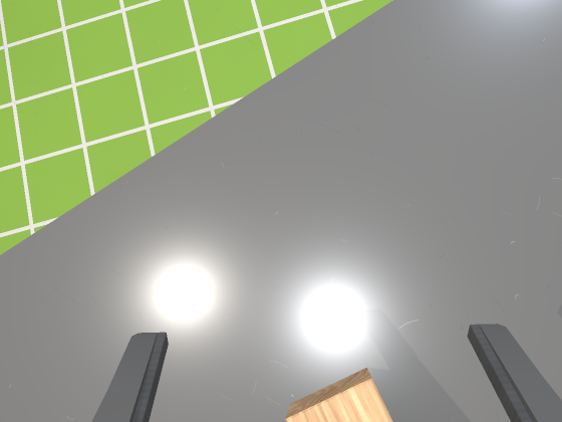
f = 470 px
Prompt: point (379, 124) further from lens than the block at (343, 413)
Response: yes

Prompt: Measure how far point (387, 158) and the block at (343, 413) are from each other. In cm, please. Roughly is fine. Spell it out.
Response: fourteen centimetres

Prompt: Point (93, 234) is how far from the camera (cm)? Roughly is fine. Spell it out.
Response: twenty-eight centimetres

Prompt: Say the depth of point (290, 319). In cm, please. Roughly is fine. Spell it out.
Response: twenty-six centimetres

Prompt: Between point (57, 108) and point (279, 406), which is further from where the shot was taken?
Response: point (57, 108)

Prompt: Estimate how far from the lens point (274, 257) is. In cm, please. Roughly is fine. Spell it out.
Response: twenty-six centimetres

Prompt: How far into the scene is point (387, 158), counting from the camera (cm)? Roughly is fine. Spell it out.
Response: twenty-seven centimetres

